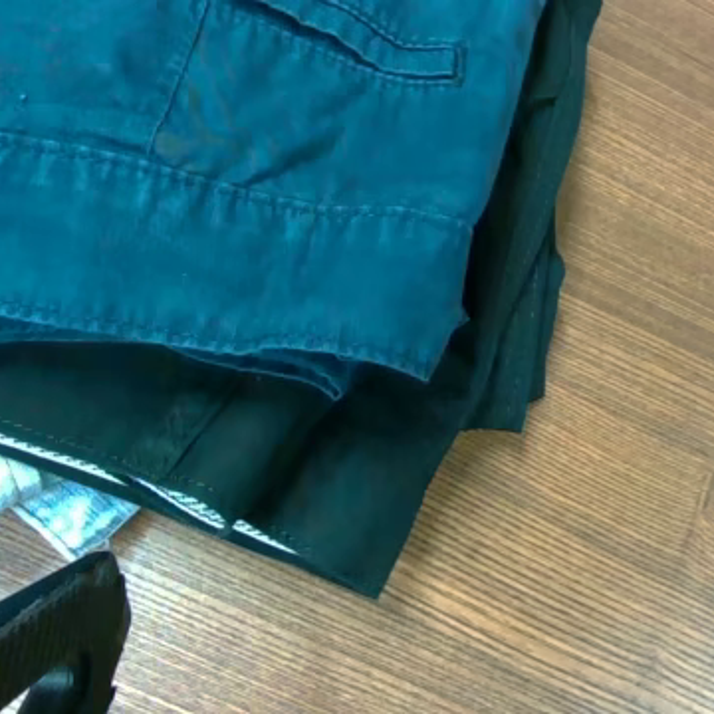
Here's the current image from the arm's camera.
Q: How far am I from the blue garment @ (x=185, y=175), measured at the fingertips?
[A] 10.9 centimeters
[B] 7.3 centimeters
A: A
